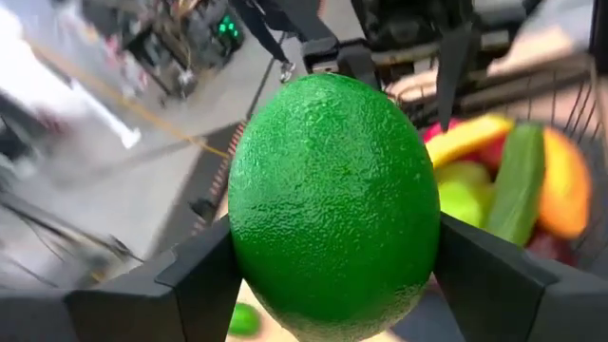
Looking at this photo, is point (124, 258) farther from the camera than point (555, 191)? yes
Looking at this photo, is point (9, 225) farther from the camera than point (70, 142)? no
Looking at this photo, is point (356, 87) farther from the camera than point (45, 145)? no
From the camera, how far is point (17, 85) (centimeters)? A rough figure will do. Depth: 315 cm.
